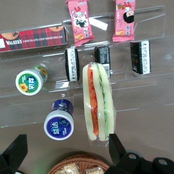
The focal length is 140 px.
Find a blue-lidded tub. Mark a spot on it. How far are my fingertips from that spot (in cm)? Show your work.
Where the fingertips would meet: at (69, 135), depth ~ 15.5 cm
Blue-lidded tub: at (58, 123), depth ~ 25.0 cm
Forward = object depth - fingertip depth = 25.0 - 15.5 = 9.5 cm
Right of the fingertips ~ -2.5 cm
Down from the fingertips ~ 1.2 cm
Distance = sqrt(forward**2 + right**2 + down**2) = sqrt(9.5**2 + (-2.5)**2 + 1.2**2) = 9.9 cm
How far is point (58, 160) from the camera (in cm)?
55.8
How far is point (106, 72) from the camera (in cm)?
27.9
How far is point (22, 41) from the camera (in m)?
0.326
